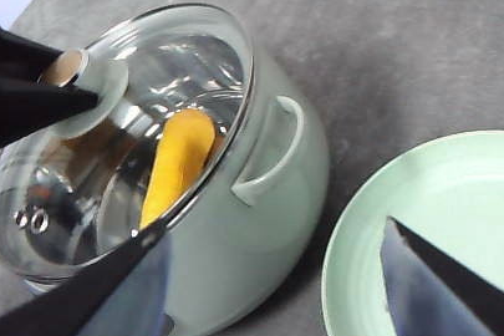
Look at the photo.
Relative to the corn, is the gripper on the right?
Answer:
Yes.
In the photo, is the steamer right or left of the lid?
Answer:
Right.
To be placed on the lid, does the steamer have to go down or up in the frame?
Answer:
Up.
